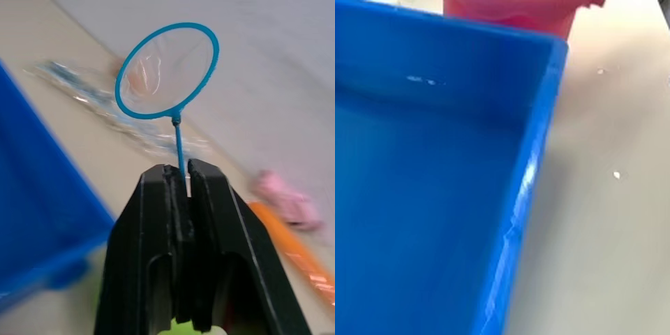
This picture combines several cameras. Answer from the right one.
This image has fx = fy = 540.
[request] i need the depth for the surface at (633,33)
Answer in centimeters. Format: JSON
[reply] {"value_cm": 50.9}
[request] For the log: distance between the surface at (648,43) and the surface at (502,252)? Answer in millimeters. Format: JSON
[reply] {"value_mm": 357}
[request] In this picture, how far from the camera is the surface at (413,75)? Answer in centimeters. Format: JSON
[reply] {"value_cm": 35.9}
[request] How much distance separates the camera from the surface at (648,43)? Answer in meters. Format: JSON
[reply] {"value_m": 0.499}
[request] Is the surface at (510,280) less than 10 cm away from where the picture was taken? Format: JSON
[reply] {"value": false}
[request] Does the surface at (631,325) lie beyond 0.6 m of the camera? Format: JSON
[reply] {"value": false}
